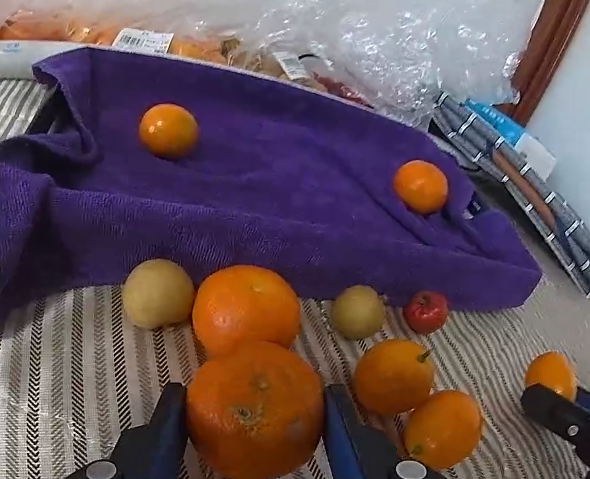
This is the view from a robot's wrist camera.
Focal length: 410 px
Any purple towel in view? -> yes
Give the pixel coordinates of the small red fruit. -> (x=426, y=310)
